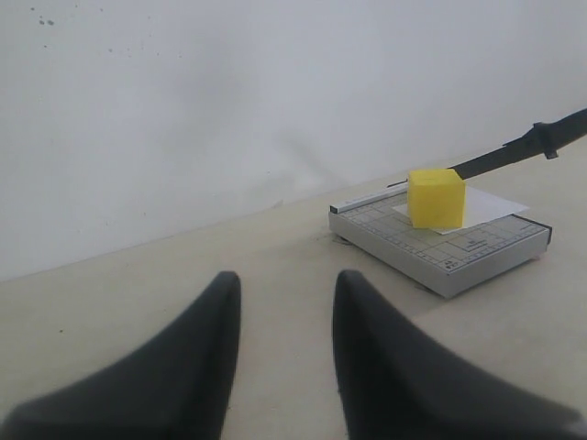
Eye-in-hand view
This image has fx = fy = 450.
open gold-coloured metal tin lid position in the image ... Open gold-coloured metal tin lid not found
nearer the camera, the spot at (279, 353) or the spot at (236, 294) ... The spot at (236, 294)
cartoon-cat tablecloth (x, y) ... No cartoon-cat tablecloth in view
